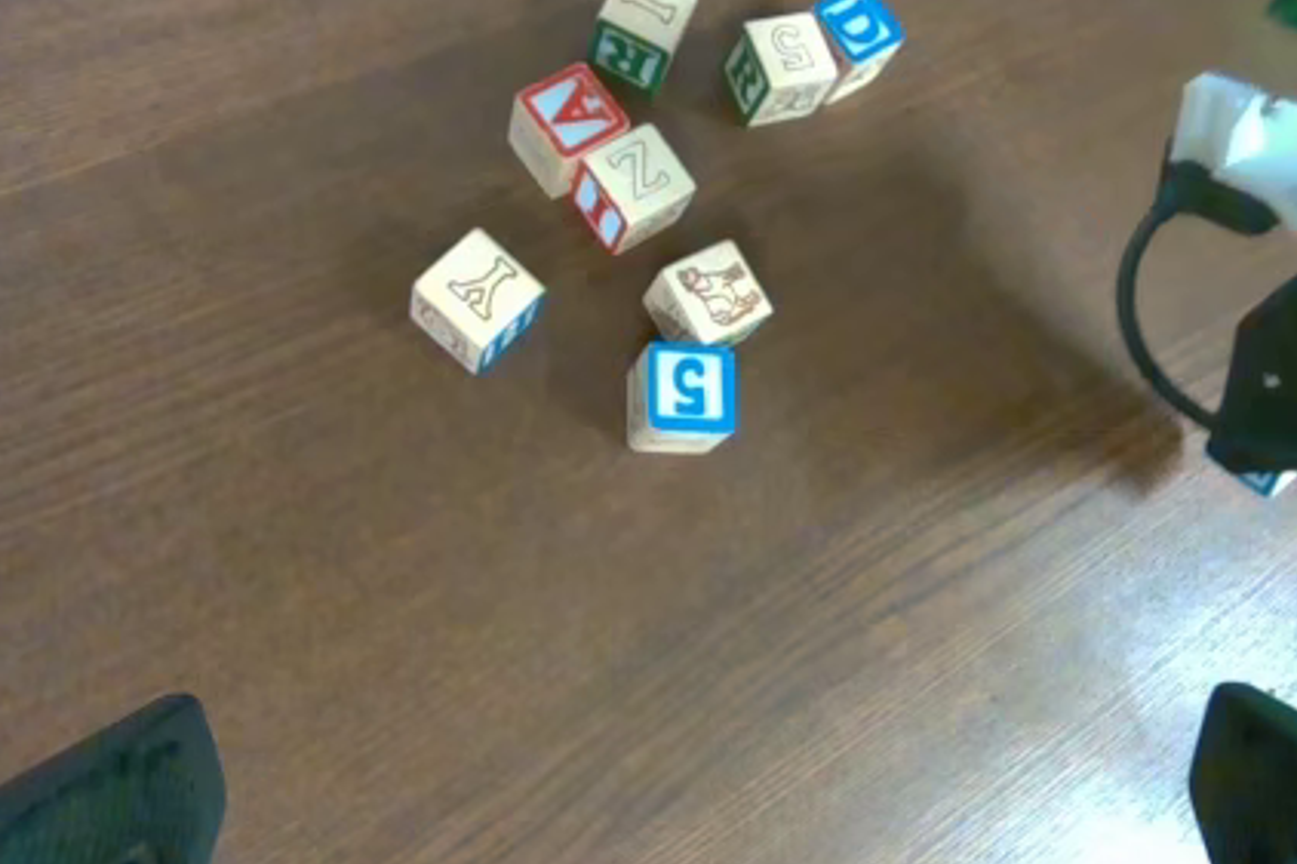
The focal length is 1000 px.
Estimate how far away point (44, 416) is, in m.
0.301
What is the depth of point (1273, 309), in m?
0.309
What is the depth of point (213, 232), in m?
0.331
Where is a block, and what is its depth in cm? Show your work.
Location: (474, 296)
Edge pixels: (437, 343), (513, 258)
Size in the image = √((513 - 437)² + (343 - 258)²) = 114 px
Physical size ≈ 3.8 cm
Depth = focal length × physical size / size in the image = 1000 × 3.8 / 114 = 33.3 cm
